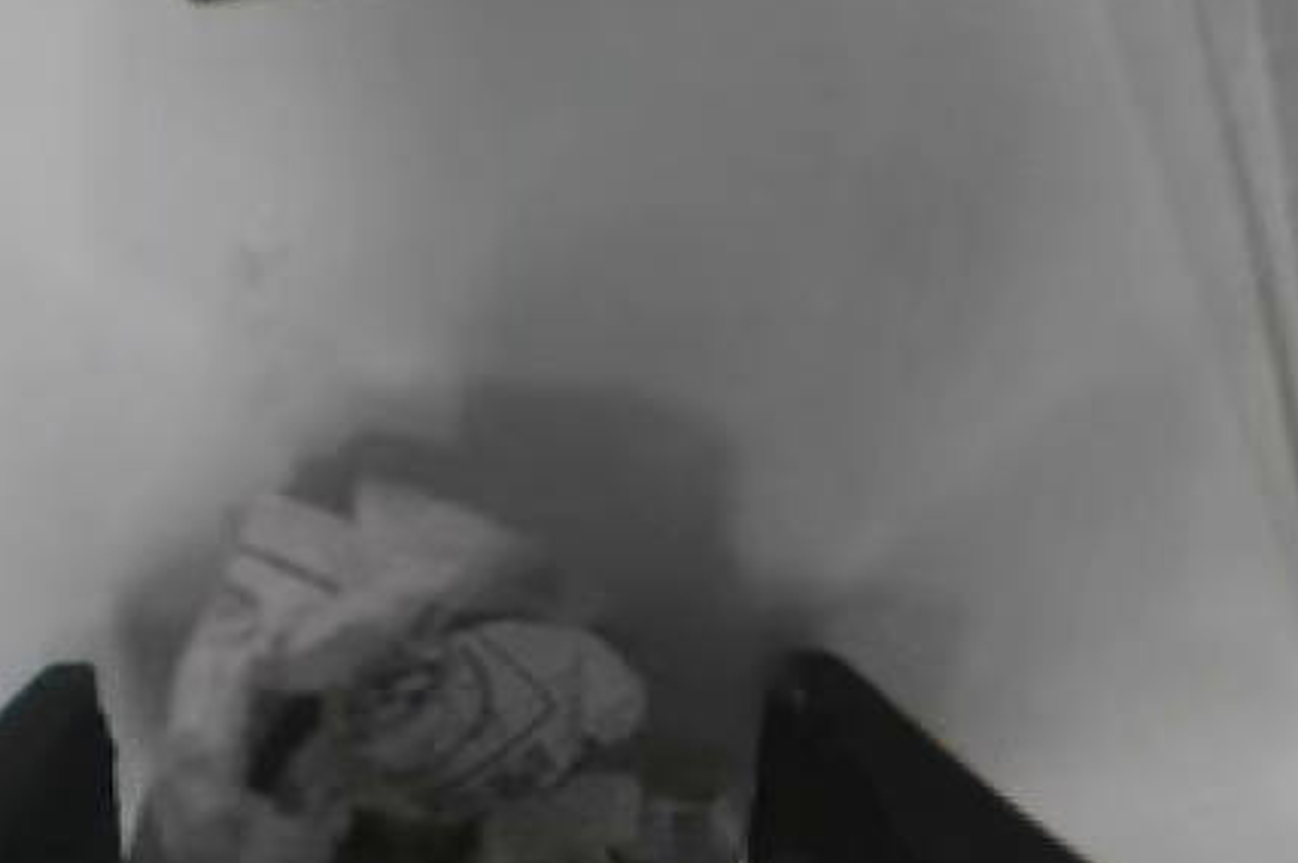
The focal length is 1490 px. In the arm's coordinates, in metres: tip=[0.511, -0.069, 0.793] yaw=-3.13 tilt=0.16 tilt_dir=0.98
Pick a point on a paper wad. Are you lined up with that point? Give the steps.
Paper wad: pixel (430, 815)
Going straight down, the gripper lands at: (425, 702)
Error right in the image ≈ 0.001 m
Error up in the image ≈ 0.006 m (measured in the arm's xy plane; from this camera angle, the point appears below the landing spot)
Image right, in the arm's axes = (cos(yaw), sin(yaw)) = (cos(-3.13), sin(-3.13)) = (-1.000, -0.012)
Image up, in the arm's axes = (-sin(yaw), cos(yaw)) = (0.012, -1.000)
Move = error right · image right + error up · image up = 0.001 · (-1.000, -0.012) + 0.006 · (0.012, -1.000) = (-0.001, -0.006) m
Goal = tip + move = (0.511, -0.069) + (-0.001, -0.006) = (0.510, -0.075) m
Distance to move = √((-0.001)² + (-0.006)²) = 0.006 m
Lined up (within 0.02 m)? 0.006 < 0.02, so yes
